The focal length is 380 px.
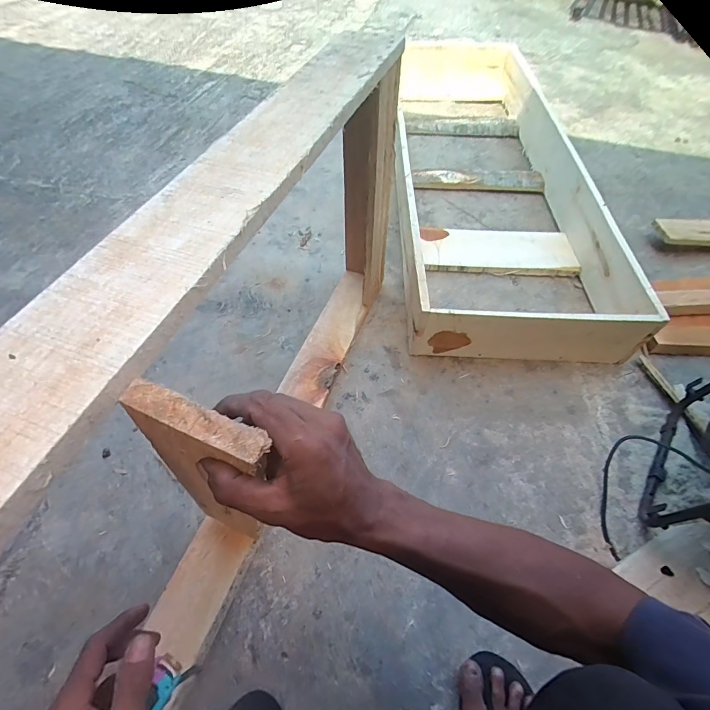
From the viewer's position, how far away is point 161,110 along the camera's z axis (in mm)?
1355

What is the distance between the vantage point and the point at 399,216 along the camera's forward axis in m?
1.078

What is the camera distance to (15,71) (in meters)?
1.430

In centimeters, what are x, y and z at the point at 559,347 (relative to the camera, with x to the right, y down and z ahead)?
(43.4, -1.5, 80.3)

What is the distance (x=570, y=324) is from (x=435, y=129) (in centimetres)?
96.9

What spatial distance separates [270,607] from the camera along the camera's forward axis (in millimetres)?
575

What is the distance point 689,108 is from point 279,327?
176.9 cm

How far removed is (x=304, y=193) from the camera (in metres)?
1.147

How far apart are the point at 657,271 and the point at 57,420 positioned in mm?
1275

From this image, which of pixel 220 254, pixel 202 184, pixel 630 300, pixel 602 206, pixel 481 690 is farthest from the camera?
pixel 602 206

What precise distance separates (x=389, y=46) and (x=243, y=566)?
0.796 meters

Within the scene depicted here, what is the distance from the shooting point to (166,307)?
264 mm

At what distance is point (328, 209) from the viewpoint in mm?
1110

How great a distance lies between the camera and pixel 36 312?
0.856ft

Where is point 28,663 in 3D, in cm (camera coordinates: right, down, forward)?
(-45.7, 43.2, 52.8)

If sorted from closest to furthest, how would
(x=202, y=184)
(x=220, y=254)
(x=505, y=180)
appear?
(x=220, y=254), (x=202, y=184), (x=505, y=180)

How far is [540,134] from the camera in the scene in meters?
1.164

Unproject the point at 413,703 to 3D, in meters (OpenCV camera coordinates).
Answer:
(0.080, 0.475, 0.514)

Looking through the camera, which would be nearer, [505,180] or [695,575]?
[695,575]

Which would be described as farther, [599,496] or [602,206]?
[602,206]

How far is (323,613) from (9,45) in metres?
2.394

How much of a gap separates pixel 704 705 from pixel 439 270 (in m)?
0.869
